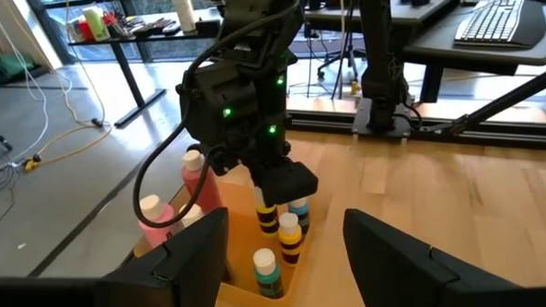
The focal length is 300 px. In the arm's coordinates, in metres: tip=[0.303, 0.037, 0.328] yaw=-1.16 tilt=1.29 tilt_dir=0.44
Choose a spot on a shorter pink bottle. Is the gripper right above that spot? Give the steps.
Shorter pink bottle: pixel (157, 211)
Spot straight below the gripper: below the picture
Error right in the picture ≈ -0.166 m
Error up in the picture ≈ 0.210 m
Picture right, in the arm's axes = (cos(yaw), sin(yaw)) = (cos(-1.16), sin(-1.16)) = (0.399, -0.917)
Picture up, in the arm's axes = (-sin(yaw), cos(yaw)) = (0.917, 0.399)
Move = error right × picture right + error up × picture up = -0.166 × (0.399, -0.917) + 0.210 × (0.917, 0.399) = (0.126, 0.236) m
Target = tip + move = (0.303, 0.037) + (0.126, 0.236) = (0.429, 0.273) m
Length of the move = √(0.126² + 0.236²) = 0.268 m
Lined up (within 0.02 m)? 0.268 ≥ 0.02, so no
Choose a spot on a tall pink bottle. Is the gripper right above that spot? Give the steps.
Tall pink bottle: pixel (209, 201)
Spot straight below the gripper: below the picture
Error right in the picture ≈ -0.122 m
Error up in the picture ≈ 0.299 m
Picture right, in the arm's axes = (cos(yaw), sin(yaw)) = (cos(-1.16), sin(-1.16)) = (0.399, -0.917)
Picture up, in the arm's axes = (-sin(yaw), cos(yaw)) = (0.917, 0.399)
Move = error right × picture right + error up × picture up = -0.122 × (0.399, -0.917) + 0.299 × (0.917, 0.399) = (0.226, 0.231) m
Target = tip + move = (0.303, 0.037) + (0.226, 0.231) = (0.529, 0.268) m
Length of the move = √(0.226² + 0.231²) = 0.323 m
Lined up (within 0.02 m)? 0.323 ≥ 0.02, so no
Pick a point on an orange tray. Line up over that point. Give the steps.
Orange tray: pixel (239, 291)
Spot straight below the gripper: below the picture
Error right in the picture ≈ -0.068 m
Error up in the picture ≈ 0.152 m
Picture right, in the arm's axes = (cos(yaw), sin(yaw)) = (cos(-1.16), sin(-1.16)) = (0.399, -0.917)
Picture up, in the arm's axes = (-sin(yaw), cos(yaw)) = (0.917, 0.399)
Move = error right × picture right + error up × picture up = -0.068 × (0.399, -0.917) + 0.152 × (0.917, 0.399) = (0.112, 0.123) m
Target = tip + move = (0.303, 0.037) + (0.112, 0.123) = (0.415, 0.160) m
Length of the move = √(0.112² + 0.123²) = 0.166 m
Lined up to begin with (within 0.02 m)? 0.166 ≥ 0.02, so no
